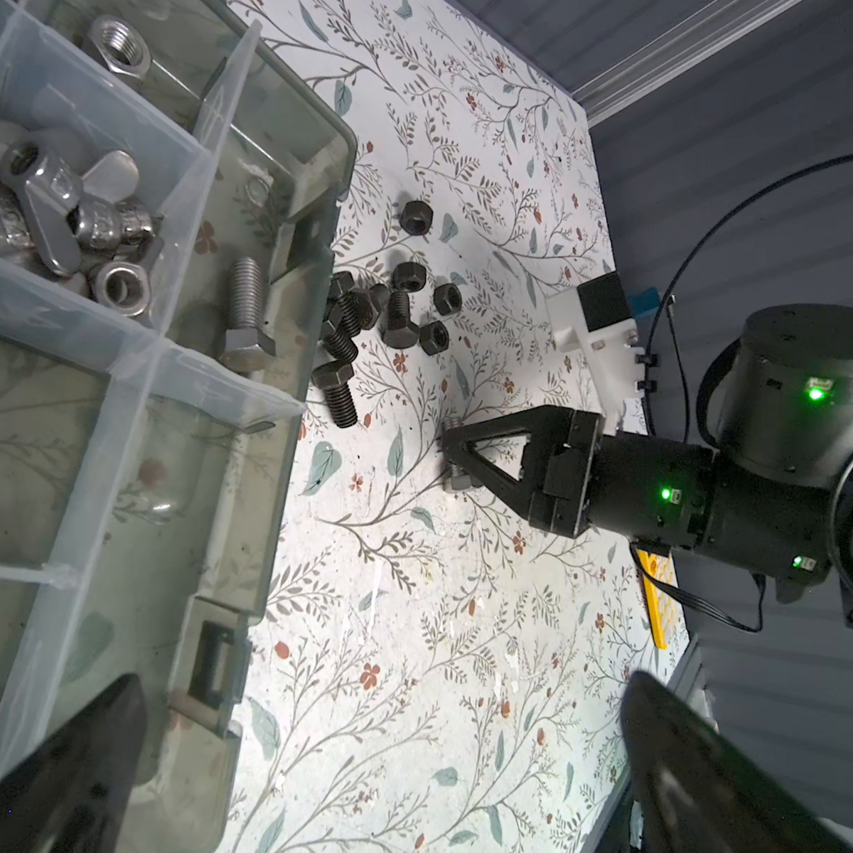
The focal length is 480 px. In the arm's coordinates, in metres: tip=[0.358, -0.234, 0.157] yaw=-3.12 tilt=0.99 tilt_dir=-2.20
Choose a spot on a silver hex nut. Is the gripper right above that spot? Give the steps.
Silver hex nut: pixel (121, 45)
Spot straight below the gripper: (139, 633)
Gap right in the image ≈ -0.042 m
Gap up in the image ≈ 0.229 m
Image right, in the arm's axes = (cos(yaw), sin(yaw)) = (cos(-3.12), sin(-3.12)) = (-1.000, -0.022)
Image up, in the arm's axes = (-sin(yaw), cos(yaw)) = (0.022, -1.000)
Move = gap right * image right + gap up * image up = -0.042 * (-1.000, -0.022) + 0.229 * (0.022, -1.000) = (0.047, -0.228) m
Target = tip + move = (0.358, -0.234) + (0.047, -0.228) = (0.405, -0.462) m
Length of the move = sqrt(0.047^2 + (-0.228)^2) = 0.233 m
Lined up (within 0.02 m)? 0.233 >= 0.02, so no
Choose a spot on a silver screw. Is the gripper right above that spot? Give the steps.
Silver screw: pixel (246, 313)
Spot straight below the gripper: (139, 633)
Gap right in the image ≈ 0.024 m
Gap up in the image ≈ 0.132 m
Image right, in the arm's axes = (cos(yaw), sin(yaw)) = (cos(-3.12), sin(-3.12)) = (-1.000, -0.022)
Image up, in the arm's axes = (-sin(yaw), cos(yaw)) = (0.022, -1.000)
Move = gap right * image right + gap up * image up = 0.024 * (-1.000, -0.022) + 0.132 * (0.022, -1.000) = (-0.021, -0.133) m
Target = tip + move = (0.358, -0.234) + (-0.021, -0.133) = (0.337, -0.367) m
Length of the move = sqrt((-0.021)^2 + (-0.133)^2) = 0.135 m
Lined up (within 0.02 m)? 0.135 >= 0.02, so no
